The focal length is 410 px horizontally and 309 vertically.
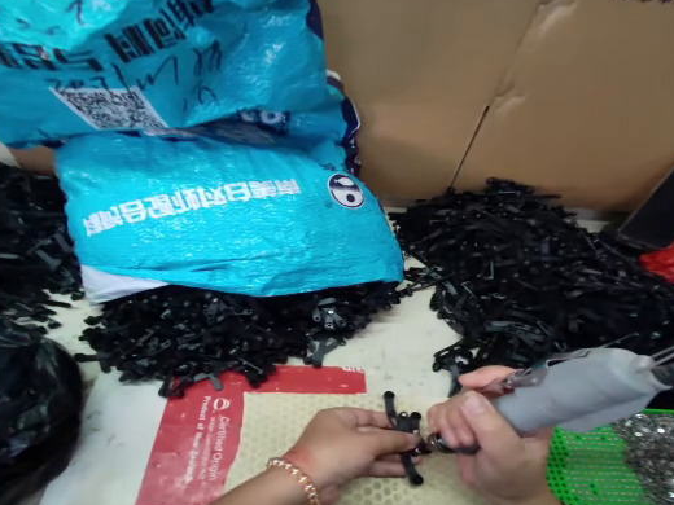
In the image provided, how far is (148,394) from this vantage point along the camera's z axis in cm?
40.3

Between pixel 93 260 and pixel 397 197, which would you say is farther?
pixel 397 197

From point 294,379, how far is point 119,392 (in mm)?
181

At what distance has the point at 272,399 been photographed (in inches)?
15.45

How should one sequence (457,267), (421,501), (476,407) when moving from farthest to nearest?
(457,267) > (421,501) > (476,407)

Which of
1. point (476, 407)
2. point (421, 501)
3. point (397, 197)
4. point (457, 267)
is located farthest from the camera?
point (397, 197)

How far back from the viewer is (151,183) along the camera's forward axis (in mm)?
409

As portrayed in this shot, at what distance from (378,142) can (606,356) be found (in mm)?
486

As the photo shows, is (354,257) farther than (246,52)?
Yes

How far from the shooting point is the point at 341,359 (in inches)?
18.01

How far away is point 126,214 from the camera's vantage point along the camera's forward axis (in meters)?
0.405

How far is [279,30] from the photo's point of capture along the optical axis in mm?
347

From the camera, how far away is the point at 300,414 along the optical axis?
1.245 feet

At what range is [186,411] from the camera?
389 mm

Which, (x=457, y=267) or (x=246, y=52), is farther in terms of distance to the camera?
(x=457, y=267)

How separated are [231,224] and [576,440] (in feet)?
1.508

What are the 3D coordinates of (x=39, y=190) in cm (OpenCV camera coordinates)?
(-39.4, -10.6, 55.5)

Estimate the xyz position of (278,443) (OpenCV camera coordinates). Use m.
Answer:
(-0.054, 0.235, 0.354)

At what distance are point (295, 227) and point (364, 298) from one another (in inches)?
5.33

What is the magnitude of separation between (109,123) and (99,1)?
0.126 meters

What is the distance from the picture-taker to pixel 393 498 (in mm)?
319

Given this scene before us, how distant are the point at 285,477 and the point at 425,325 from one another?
1.012 feet

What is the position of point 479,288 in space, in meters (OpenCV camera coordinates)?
(0.190, 0.064, 0.535)
